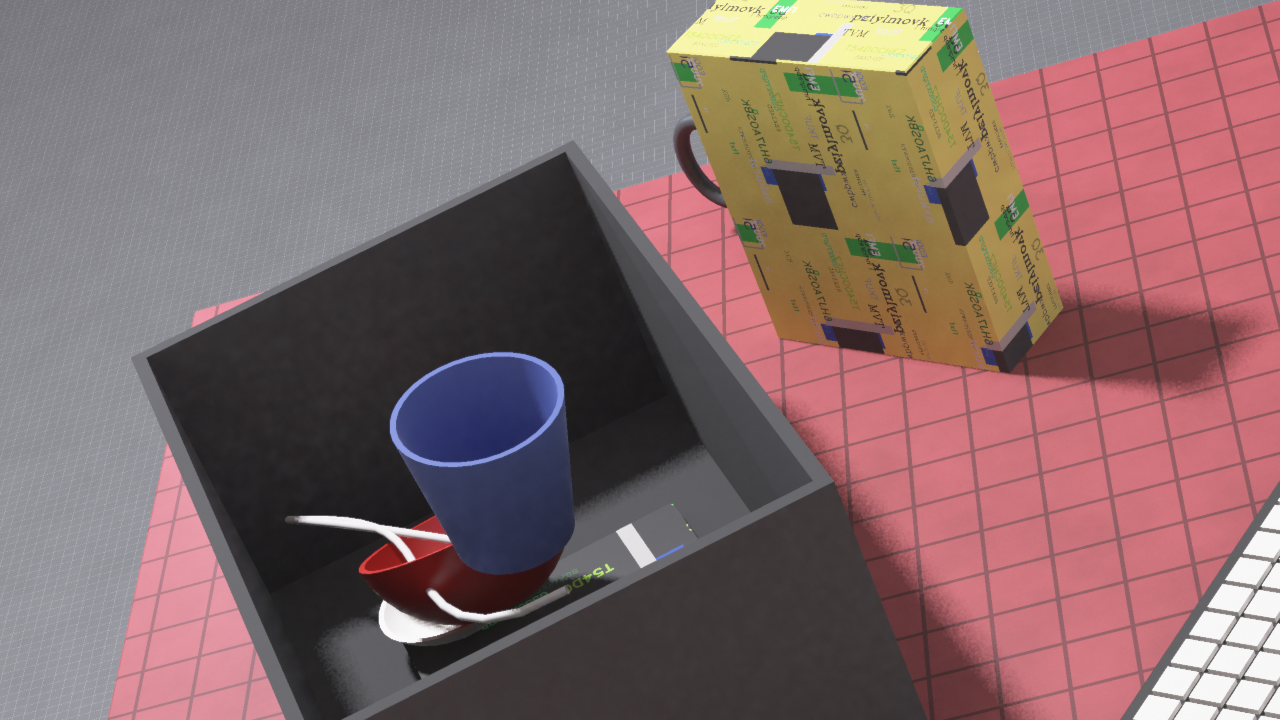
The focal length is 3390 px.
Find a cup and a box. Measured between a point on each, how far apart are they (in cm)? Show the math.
Cup: at (506, 489), depth ≈ 157.5 cm
Box: at (869, 177), depth ≈ 176.1 cm
Gap across the image ≈ 23.8 cm
Depth gap = 176.1 - 157.5 = 18.6 cm
Straight-line distance = √(gap across the image² + depth gap²) = √(23.8² + 18.6²) = 30.2 cm
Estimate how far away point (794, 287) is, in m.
1.859
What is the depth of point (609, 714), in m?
1.503
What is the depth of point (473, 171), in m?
3.571
